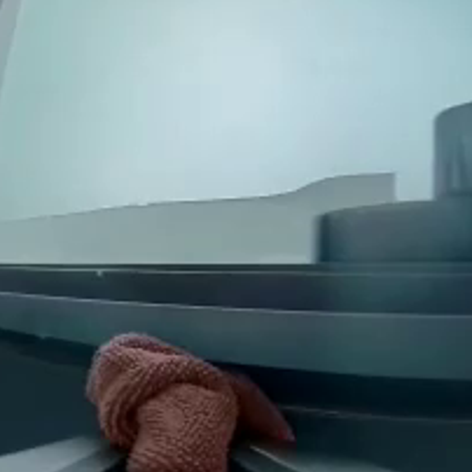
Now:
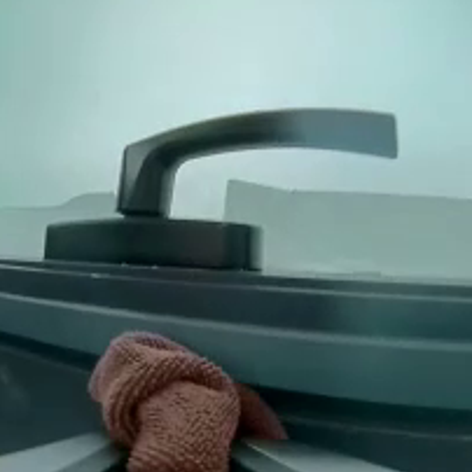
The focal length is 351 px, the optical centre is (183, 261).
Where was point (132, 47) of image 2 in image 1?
[339, 16]
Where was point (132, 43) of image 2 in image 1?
[337, 11]
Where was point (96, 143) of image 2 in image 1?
[313, 123]
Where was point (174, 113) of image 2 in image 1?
[423, 90]
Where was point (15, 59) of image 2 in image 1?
[146, 32]
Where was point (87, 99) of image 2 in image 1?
[285, 71]
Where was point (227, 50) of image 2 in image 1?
[468, 28]
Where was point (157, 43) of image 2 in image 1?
[375, 13]
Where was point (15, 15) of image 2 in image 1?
out of view
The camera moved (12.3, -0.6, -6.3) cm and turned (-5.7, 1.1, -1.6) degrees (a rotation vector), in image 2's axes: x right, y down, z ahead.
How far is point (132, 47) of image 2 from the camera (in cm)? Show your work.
In image 1: (339, 16)
Lens distortion: too large to triangulate
Depth ≈ 21.5 cm
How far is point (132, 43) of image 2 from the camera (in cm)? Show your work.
In image 1: (337, 11)
Lens distortion: too large to triangulate
Depth ≈ 21.5 cm
